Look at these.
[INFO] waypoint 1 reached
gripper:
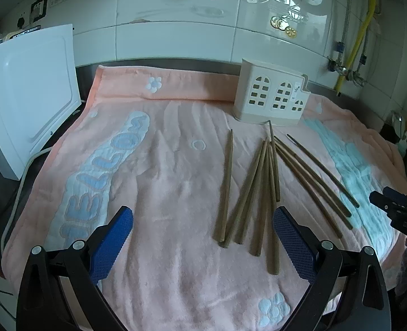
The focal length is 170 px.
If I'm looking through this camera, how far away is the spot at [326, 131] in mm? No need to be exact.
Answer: 447 millimetres.
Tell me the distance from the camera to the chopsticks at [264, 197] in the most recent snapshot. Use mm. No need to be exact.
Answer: Somewhere near 239 millimetres.
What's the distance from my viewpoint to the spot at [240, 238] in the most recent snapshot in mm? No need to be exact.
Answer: The camera is 192 millimetres from the spot at [240, 238] in the most recent snapshot.
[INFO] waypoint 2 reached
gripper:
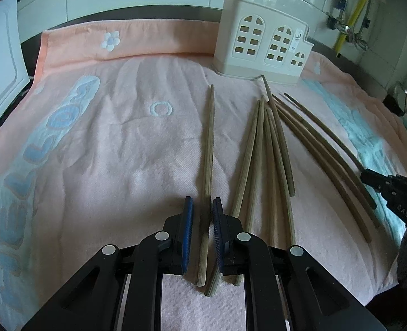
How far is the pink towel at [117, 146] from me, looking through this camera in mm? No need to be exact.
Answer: I'd say 150 millimetres.
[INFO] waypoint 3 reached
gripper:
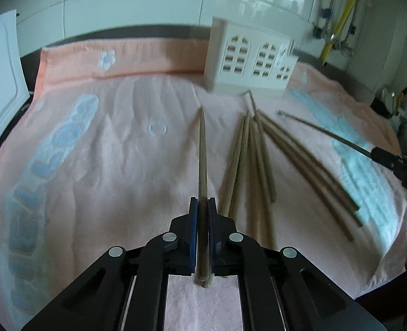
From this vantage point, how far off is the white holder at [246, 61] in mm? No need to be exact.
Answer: The depth is 265 millimetres.
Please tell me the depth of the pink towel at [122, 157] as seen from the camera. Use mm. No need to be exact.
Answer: Somewhere near 179 millimetres.
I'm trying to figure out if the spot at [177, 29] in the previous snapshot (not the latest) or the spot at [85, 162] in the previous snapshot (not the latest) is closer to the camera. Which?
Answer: The spot at [85, 162] in the previous snapshot (not the latest) is closer.
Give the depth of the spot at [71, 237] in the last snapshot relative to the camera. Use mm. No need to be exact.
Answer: Its depth is about 112 millimetres.
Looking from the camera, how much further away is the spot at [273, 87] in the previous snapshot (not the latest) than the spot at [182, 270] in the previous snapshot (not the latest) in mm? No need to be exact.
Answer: Something like 216 millimetres.
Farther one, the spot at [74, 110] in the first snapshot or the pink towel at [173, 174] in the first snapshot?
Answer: The spot at [74, 110] in the first snapshot, by depth.
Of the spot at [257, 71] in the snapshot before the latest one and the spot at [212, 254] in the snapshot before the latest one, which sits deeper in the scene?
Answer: The spot at [257, 71] in the snapshot before the latest one lies farther out.
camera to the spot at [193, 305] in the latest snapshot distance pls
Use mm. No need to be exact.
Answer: The camera is 99 millimetres from the spot at [193, 305] in the latest snapshot.
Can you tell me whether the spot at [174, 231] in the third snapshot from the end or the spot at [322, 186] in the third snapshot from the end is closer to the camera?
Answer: The spot at [174, 231] in the third snapshot from the end is the nearer one.
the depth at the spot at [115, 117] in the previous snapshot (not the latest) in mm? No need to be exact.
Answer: 172 millimetres from the camera.
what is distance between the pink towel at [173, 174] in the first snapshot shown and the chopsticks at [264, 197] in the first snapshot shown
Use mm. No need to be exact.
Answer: They're about 139 millimetres apart.
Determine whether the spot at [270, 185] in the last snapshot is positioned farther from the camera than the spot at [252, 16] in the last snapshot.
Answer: No.
